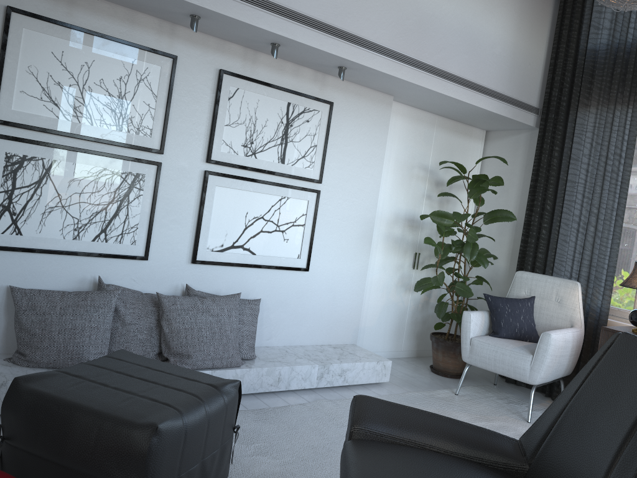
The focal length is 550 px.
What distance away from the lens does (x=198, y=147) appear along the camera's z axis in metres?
3.03

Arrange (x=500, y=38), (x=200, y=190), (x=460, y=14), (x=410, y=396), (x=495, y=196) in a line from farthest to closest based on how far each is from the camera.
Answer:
(x=495, y=196) > (x=500, y=38) > (x=460, y=14) > (x=410, y=396) > (x=200, y=190)

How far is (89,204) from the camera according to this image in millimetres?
2717

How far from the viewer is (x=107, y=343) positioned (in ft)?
8.54

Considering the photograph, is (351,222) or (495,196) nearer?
(351,222)

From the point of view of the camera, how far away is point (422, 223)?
424cm

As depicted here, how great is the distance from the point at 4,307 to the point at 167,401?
1313mm

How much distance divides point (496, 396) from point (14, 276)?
2911 millimetres

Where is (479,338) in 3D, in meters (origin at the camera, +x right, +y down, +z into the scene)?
(1.01, 0.76, 3.45)

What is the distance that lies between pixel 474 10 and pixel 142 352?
293cm

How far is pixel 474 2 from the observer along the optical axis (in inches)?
143

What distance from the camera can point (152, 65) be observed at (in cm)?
283

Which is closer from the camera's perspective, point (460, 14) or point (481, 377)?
point (460, 14)

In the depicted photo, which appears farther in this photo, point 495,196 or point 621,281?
point 495,196

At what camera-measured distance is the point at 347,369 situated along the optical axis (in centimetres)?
330

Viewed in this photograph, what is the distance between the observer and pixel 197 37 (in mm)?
2969

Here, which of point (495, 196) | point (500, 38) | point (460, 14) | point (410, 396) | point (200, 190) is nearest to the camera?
point (200, 190)

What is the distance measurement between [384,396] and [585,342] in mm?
1405

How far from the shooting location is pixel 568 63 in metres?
3.90

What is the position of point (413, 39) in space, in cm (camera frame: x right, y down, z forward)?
(58, -108, 335)

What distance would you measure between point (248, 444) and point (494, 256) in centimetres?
254

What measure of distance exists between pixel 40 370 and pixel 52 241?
60 centimetres

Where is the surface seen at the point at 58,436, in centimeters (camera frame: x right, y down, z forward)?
(-76, 64, 160)
